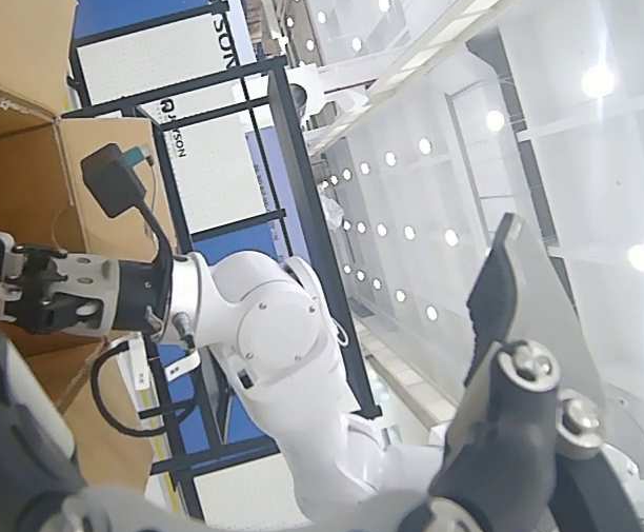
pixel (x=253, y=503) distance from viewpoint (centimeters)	332.4
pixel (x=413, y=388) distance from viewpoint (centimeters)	638.4
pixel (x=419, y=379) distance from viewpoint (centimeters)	654.4
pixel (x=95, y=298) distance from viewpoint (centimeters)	35.1
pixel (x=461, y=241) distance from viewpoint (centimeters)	637.1
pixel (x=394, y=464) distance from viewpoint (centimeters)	54.0
